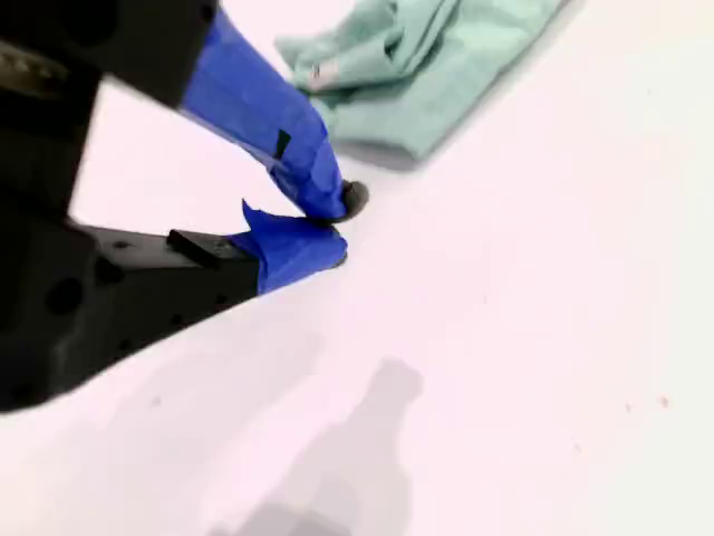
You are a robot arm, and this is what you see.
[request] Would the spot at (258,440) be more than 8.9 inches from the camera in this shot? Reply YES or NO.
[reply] NO
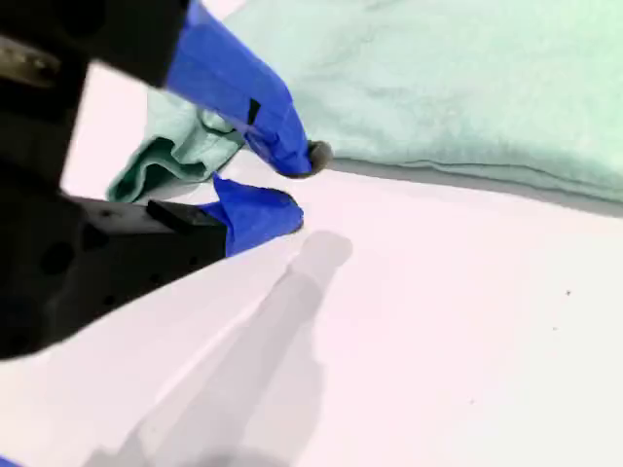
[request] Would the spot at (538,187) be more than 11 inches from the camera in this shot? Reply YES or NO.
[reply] NO
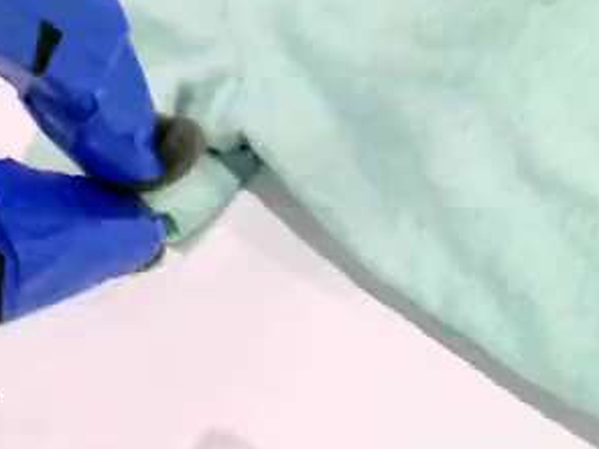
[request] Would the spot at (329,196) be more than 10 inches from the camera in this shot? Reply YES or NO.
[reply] NO
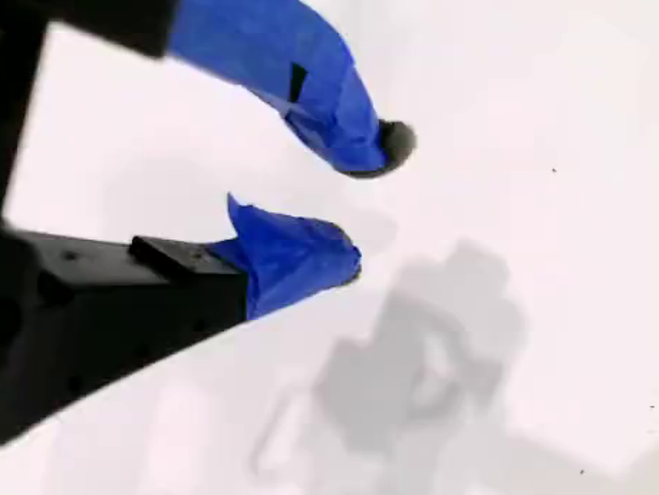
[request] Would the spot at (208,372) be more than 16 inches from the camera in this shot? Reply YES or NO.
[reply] NO
